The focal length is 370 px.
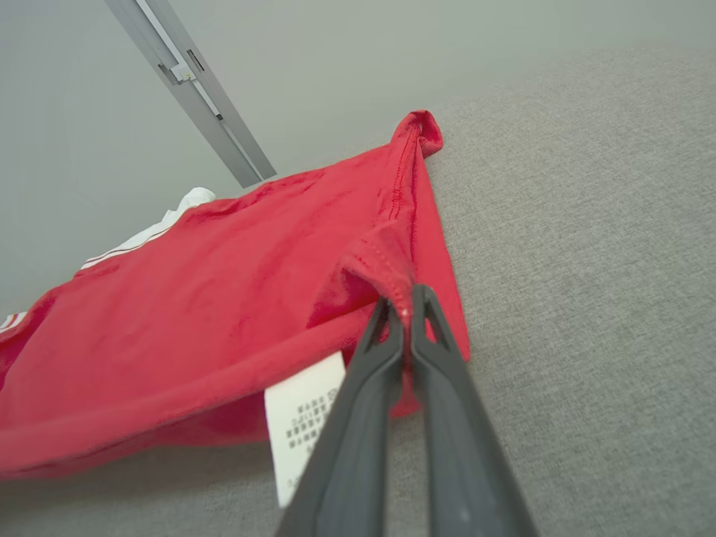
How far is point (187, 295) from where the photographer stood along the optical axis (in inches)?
10.83

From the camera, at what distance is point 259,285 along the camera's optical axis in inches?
9.93

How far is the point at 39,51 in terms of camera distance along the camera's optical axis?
1.993 ft

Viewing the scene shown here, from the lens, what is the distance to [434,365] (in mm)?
75

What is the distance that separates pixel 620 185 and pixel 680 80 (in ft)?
0.481

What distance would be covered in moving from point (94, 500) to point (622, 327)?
0.273 m

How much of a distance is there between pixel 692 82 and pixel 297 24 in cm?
55.7

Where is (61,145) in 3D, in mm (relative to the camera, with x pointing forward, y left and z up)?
(704, 540, 224)

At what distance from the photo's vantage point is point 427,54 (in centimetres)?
63.0

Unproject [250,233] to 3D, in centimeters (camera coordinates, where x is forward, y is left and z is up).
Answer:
(31.0, 8.6, 2.9)

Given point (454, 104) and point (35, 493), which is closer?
point (35, 493)

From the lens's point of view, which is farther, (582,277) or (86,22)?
(86,22)

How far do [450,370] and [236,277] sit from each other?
0.711 feet

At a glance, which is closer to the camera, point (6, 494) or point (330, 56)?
point (6, 494)

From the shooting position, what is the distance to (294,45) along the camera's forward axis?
618 millimetres

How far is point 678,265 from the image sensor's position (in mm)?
151

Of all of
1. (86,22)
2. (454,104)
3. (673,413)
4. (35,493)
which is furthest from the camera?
(86,22)

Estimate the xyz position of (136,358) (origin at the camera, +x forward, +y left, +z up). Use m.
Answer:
(0.252, 0.144, -0.059)

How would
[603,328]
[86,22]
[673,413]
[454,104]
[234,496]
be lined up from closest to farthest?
[673,413]
[603,328]
[234,496]
[454,104]
[86,22]

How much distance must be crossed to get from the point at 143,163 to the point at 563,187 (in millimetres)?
759

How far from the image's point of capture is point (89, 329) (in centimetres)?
30.1

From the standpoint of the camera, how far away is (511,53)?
629mm

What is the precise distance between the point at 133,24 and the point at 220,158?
238 millimetres
